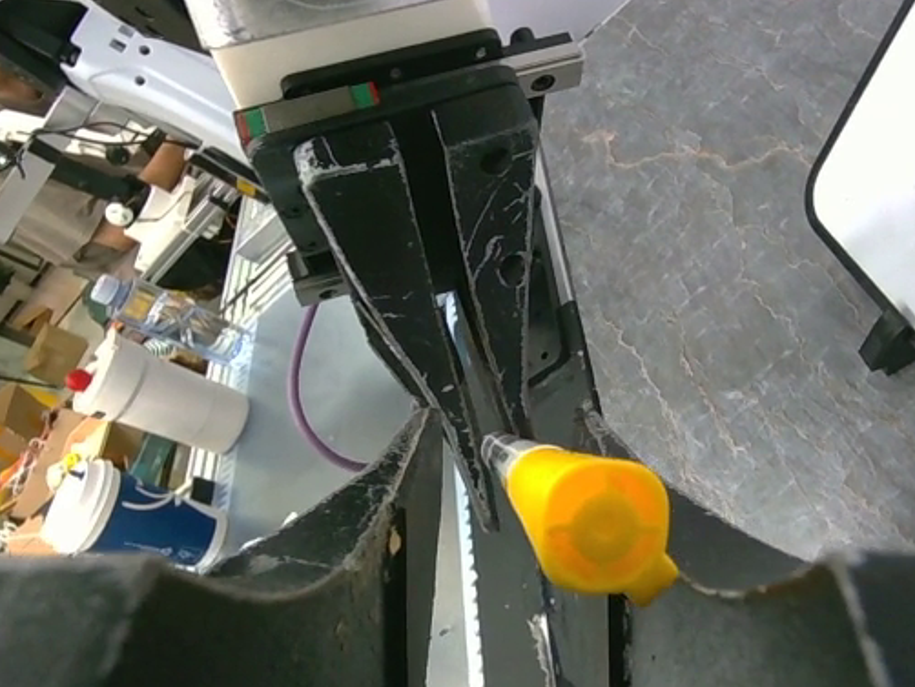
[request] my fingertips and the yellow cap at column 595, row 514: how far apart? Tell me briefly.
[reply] The yellow cap at column 595, row 514 is located 0.078 meters from the end effector's fingertips.
